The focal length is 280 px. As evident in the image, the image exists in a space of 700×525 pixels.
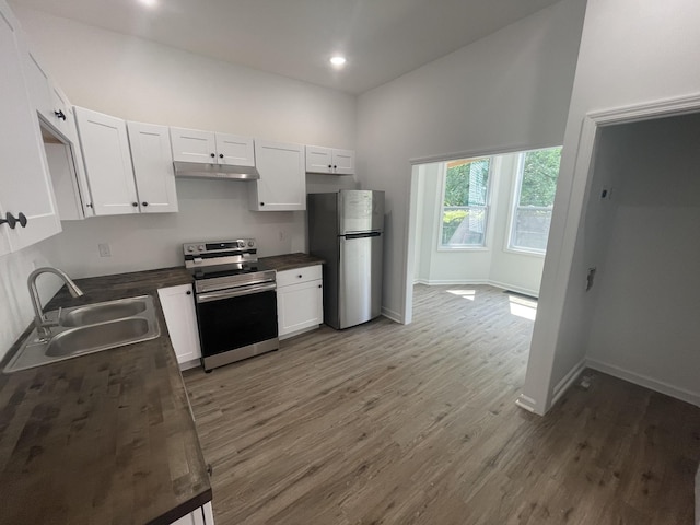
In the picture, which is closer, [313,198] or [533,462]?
[533,462]

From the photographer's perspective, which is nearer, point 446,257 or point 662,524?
point 662,524

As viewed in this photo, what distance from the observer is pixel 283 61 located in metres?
2.92

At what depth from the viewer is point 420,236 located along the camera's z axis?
541 centimetres

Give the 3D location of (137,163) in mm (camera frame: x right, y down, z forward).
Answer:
(-1789, -832, 2391)

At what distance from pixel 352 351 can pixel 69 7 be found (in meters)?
3.65

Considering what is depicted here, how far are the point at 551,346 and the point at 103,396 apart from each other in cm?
262

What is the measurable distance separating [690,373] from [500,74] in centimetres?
297

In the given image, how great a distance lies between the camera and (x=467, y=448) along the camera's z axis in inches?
74.9

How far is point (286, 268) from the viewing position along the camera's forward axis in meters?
3.04

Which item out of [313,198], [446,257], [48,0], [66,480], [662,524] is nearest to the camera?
[66,480]

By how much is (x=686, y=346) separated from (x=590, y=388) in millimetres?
806

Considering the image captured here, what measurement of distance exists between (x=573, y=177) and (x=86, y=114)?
11.0ft

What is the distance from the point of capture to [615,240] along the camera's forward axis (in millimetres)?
2625

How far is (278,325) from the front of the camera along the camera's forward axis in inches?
122

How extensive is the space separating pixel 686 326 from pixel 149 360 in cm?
386

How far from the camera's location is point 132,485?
0.73m

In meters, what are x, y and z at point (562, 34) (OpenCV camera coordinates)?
(1.56, -1.67, 2.09)

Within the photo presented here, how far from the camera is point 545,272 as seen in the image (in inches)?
81.5

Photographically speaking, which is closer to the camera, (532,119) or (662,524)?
(662,524)

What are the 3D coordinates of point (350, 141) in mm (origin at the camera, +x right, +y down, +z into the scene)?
(8, -1699, 3998)

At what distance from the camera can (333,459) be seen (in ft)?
5.97

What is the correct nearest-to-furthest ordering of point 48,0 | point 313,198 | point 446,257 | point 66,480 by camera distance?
point 66,480
point 48,0
point 313,198
point 446,257
